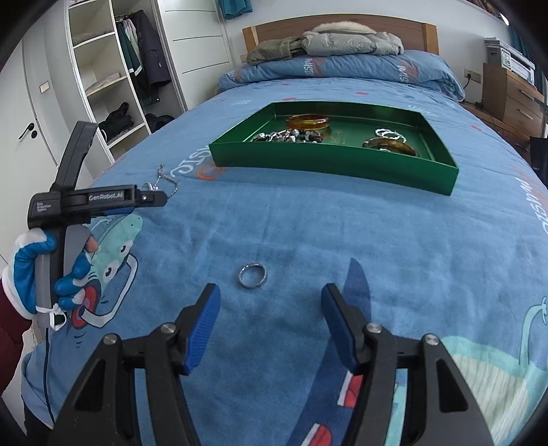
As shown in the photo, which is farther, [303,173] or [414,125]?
[414,125]

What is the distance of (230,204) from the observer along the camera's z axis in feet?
0.679

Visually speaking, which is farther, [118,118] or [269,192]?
[118,118]

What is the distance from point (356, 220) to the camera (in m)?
0.159

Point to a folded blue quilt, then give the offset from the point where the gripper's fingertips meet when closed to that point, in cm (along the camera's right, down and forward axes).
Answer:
(343, 68), offset (39.1, -91.9, 71.4)

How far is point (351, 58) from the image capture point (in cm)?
80.3

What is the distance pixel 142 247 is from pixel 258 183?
14.6 cm

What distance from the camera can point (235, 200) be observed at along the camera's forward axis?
0.688 feet

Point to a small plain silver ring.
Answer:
(252,275)

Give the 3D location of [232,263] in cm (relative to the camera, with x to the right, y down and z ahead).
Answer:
(-3.0, 2.5, 15.8)

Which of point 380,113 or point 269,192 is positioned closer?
point 269,192

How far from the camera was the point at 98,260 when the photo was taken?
206 mm

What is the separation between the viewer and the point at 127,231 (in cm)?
22.4

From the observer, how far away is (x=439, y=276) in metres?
0.111

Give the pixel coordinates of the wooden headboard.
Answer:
(343,19)

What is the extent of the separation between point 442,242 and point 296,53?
1.330 m

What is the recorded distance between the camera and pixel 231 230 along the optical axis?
0.182 m

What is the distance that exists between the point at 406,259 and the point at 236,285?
123 mm

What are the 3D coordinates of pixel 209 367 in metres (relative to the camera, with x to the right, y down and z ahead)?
(-0.039, 0.085, 0.107)

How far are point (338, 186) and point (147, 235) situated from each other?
21.1cm
